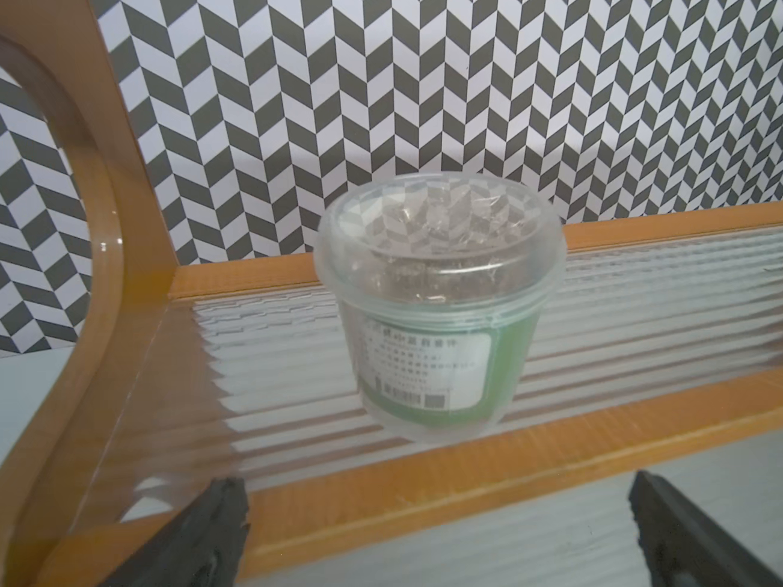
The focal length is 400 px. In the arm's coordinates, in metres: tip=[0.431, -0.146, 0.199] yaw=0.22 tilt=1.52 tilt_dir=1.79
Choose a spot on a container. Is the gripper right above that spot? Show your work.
Container: at (436, 320)
Going straight down, the gripper lands at: (418, 540)
Error right in the image ≈ 0.004 m
Error up in the image ≈ 0.024 m
Image right, in the arm's axes = (cos(yaw), sin(yaw)) = (cos(0.22), sin(0.22)) = (0.976, 0.218)
Image up, in the arm's axes = (-sin(yaw), cos(yaw)) = (-0.218, 0.976)
Move = error right × image right + error up × image up = 0.004 × (0.976, 0.218) + 0.024 × (-0.218, 0.976) = (-0.001, 0.024) m
Goal = tip + move = (0.431, -0.146) + (-0.001, 0.024) = (0.430, -0.122) m
Length of the move = √((-0.001)² + 0.024²) = 0.024 m
Lined up (within 0.02 m)? 0.024 ≥ 0.02, so no
